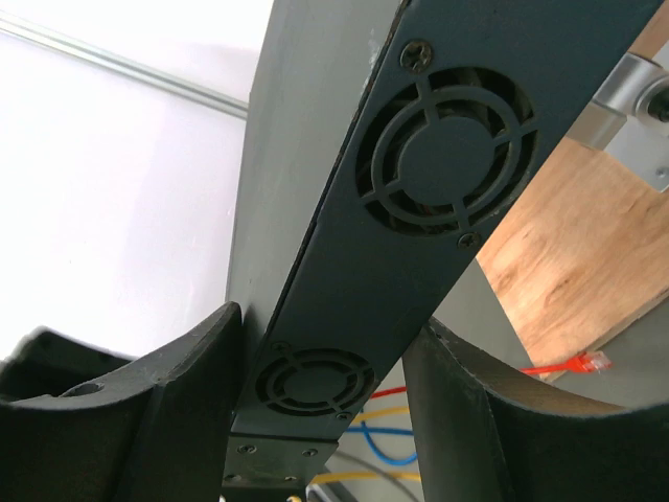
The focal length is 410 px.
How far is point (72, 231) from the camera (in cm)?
82.4
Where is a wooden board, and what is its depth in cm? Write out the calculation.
Position in the image: (575, 264)
Opposite edges: (523, 343), (641, 181)
Size in pixels = √((641 - 523)² + (343 - 181)²) = 200 px
Real size ≈ 17.2 cm
Distance = focal length × real size / size in pixels = 410 × 17.2 / 200 = 35.3 cm
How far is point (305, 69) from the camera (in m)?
0.133
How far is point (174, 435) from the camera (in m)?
0.077
